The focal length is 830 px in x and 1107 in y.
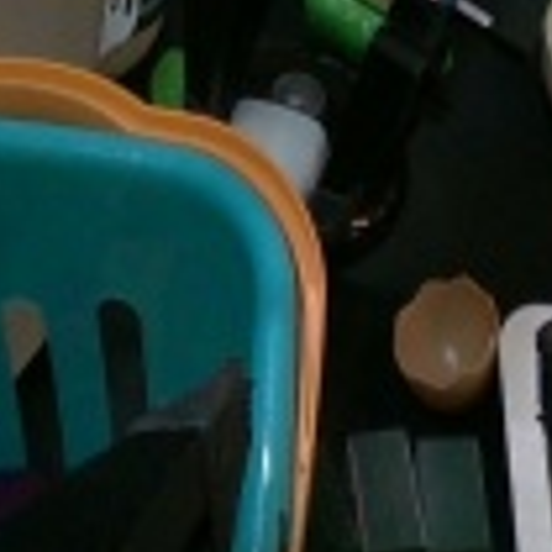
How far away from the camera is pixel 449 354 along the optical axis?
0.369 meters

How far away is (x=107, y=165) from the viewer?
0.790 feet

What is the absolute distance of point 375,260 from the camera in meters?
0.414

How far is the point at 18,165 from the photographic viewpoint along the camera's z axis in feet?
0.802

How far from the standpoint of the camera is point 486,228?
42.3 cm

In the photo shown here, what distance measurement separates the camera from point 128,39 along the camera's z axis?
45.1 cm

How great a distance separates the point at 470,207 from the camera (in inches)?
16.96

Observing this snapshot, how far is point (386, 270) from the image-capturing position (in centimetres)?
41.1

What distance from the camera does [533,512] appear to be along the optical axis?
0.313 metres

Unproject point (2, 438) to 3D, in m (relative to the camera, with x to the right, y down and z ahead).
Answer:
(-0.093, 0.042, 0.298)

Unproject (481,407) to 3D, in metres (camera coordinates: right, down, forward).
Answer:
(0.091, 0.044, 0.361)
